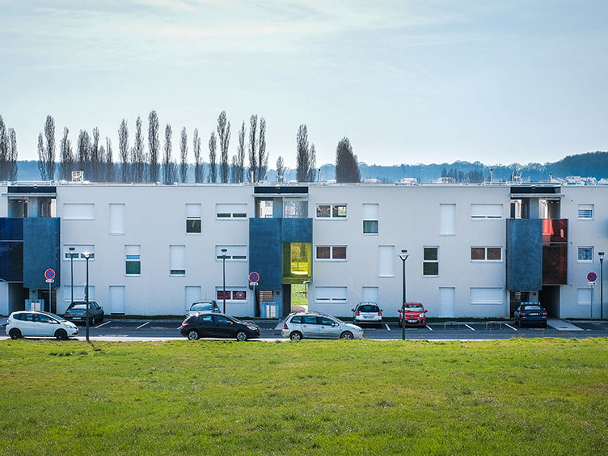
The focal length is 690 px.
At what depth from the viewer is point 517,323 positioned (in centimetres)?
4070

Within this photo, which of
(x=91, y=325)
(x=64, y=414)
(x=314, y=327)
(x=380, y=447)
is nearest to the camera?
(x=380, y=447)

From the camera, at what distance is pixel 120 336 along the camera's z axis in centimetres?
3509

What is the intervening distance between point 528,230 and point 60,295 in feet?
97.7

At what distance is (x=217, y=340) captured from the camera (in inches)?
1177

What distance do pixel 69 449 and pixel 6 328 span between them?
942 inches

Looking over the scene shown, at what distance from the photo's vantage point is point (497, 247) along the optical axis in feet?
144

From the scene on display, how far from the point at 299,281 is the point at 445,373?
23.9 metres

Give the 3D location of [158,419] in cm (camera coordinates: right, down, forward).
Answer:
(-300, 393, 1408)

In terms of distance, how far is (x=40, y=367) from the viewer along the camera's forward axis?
70.1ft

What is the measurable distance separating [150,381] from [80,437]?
18.8 ft

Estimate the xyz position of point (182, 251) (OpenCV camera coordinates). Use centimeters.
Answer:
(-780, 148, 4396)

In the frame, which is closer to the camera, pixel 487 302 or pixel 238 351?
pixel 238 351

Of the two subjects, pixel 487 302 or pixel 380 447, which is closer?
pixel 380 447

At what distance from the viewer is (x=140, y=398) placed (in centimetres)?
1621

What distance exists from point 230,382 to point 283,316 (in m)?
25.4

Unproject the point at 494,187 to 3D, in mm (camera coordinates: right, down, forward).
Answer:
(12046, -2533, 44092)

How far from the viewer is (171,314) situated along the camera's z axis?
43816 mm

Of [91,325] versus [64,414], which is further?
[91,325]

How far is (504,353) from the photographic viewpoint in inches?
955

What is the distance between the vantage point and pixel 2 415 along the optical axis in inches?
567

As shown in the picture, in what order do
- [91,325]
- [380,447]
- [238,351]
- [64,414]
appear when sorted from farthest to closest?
[91,325], [238,351], [64,414], [380,447]

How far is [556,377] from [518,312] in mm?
22502
